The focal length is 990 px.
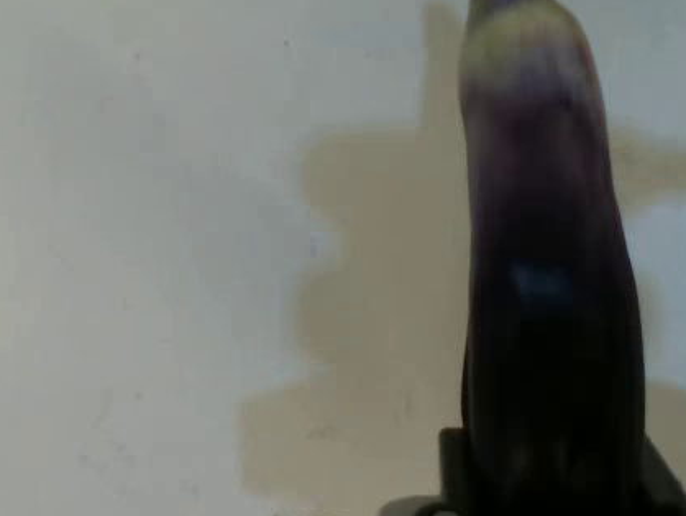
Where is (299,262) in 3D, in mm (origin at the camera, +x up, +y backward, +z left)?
(-1, -301, 13)

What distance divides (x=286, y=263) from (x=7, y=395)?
0.348 ft

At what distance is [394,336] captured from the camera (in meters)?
0.29

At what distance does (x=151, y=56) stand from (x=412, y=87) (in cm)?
8.3

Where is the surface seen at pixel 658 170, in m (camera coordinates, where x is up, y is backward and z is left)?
(0.024, -0.273, -0.087)

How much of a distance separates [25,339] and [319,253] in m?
0.10

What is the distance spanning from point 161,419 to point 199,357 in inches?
0.95

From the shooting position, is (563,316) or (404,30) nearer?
(563,316)

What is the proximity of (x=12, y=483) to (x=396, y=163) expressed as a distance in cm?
16.6

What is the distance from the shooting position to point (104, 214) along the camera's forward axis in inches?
12.51

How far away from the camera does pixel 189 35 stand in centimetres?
30.8

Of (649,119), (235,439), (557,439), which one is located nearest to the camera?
(557,439)

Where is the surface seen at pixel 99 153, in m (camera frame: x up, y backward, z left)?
(0.033, -0.317, 0.077)

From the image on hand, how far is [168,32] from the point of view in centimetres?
31.0

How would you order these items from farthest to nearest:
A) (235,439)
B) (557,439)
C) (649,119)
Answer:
1. (235,439)
2. (649,119)
3. (557,439)

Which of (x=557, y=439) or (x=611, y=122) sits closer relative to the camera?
(x=557, y=439)

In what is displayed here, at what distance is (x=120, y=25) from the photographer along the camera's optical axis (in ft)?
1.03

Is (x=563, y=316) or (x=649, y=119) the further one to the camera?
(x=649, y=119)

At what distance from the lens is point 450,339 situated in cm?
29.0

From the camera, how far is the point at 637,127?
10.81 inches

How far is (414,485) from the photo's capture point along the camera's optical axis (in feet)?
0.96

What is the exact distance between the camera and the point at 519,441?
151 mm

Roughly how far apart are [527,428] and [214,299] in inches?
6.80
